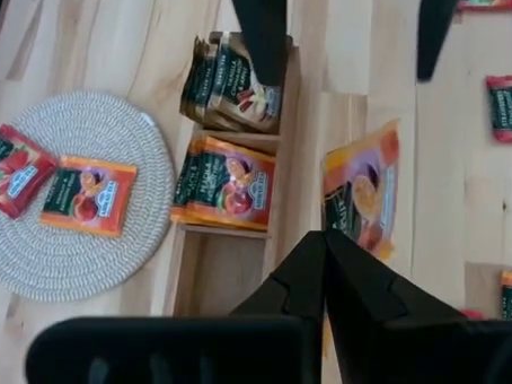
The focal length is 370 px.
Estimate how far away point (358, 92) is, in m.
0.34
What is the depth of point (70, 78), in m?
0.37
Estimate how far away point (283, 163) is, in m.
0.29
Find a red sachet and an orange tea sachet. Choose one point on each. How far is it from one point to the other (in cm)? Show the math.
Red sachet: at (12, 167), depth ≈ 33.7 cm
Orange tea sachet: at (88, 198), depth ≈ 32.7 cm
Gap across the image ≈ 8.2 cm
Depth gap = 33.7 − 32.7 = 1.0 cm
Straight-line distance = √(gap across the image² + depth gap²) = √(8.2² + 1.0²) = 8.3 cm
